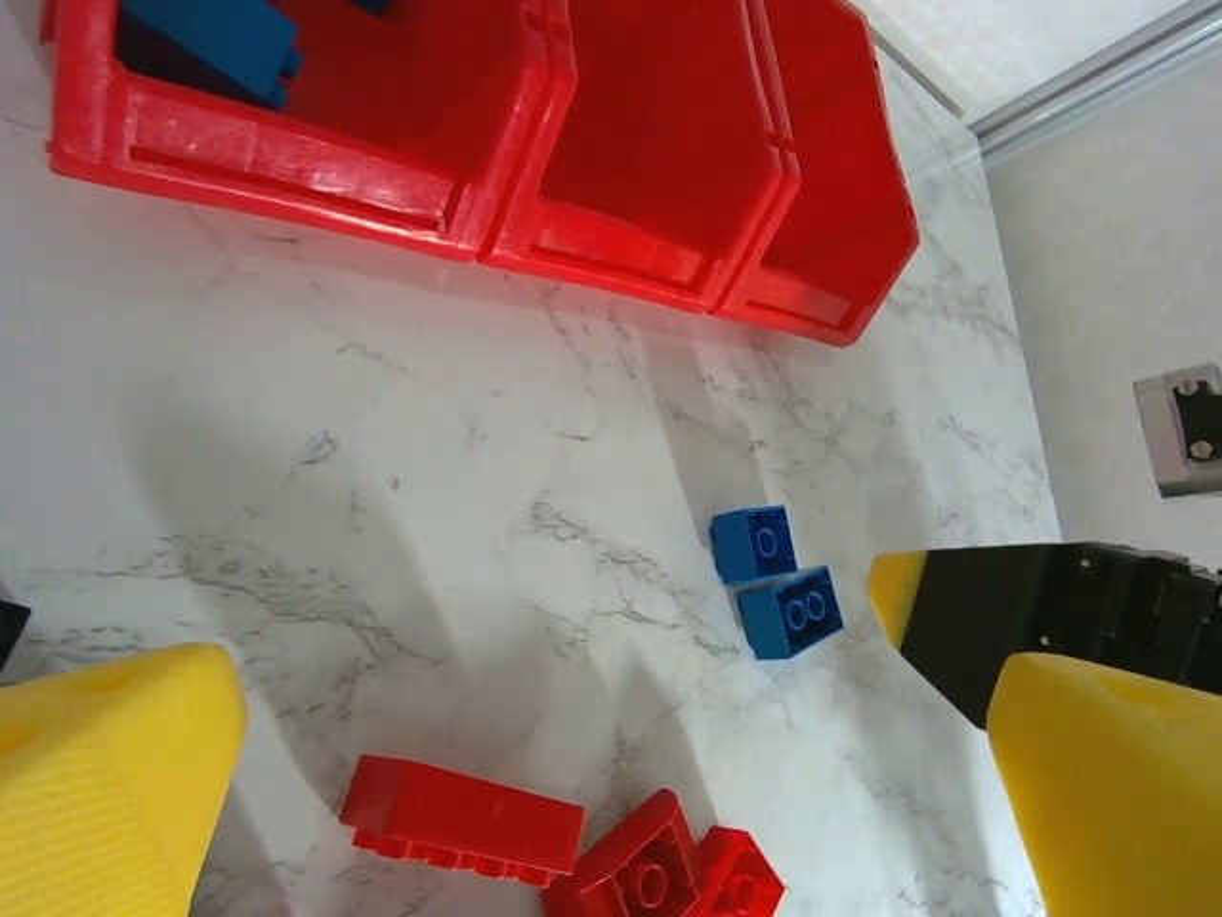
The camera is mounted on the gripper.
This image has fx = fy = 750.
estimated width of the blue lego located at 791,612:
3.3 cm
estimated width of the red lego located at 413,810:
2.4 cm
nearer item, the blue lego located at 791,612 vs the red lego located at 413,810:
The red lego
the red lego located at 413,810 len:
6.8 cm
